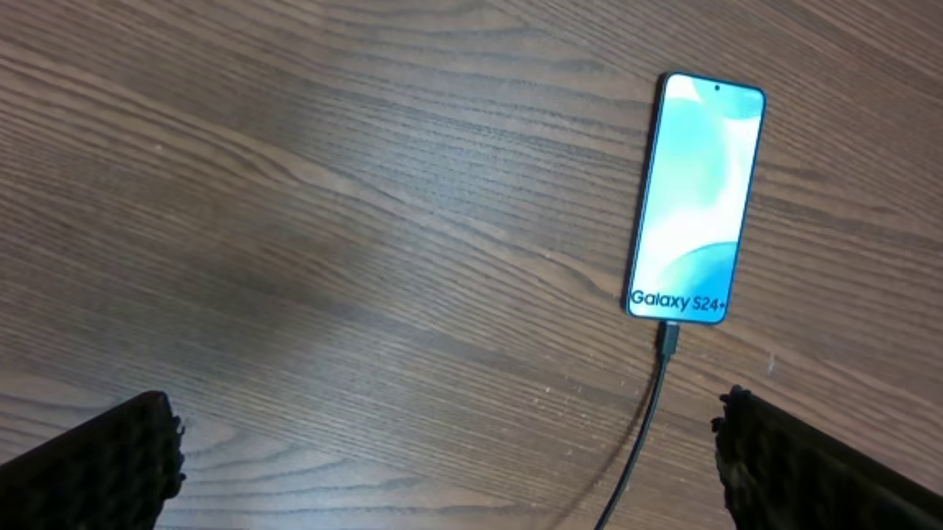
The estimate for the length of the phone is 156 mm.
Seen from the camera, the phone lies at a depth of 337 mm.
